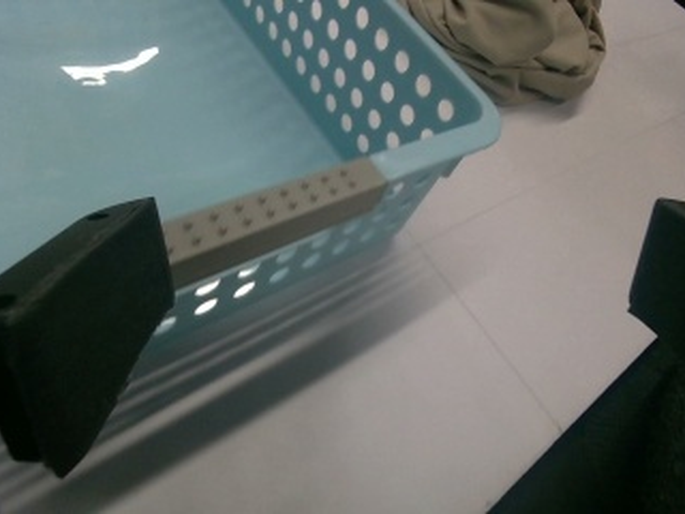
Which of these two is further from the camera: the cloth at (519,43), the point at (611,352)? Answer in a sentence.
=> The cloth at (519,43) is further away.
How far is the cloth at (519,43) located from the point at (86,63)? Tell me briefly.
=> Straight line: 0.245 metres.
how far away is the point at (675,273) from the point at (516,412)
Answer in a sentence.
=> That's roughly 0.137 metres.
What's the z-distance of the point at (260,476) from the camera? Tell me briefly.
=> Looks like 0.160 metres.
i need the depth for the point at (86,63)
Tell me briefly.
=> Roughly 0.238 metres from the viewpoint.
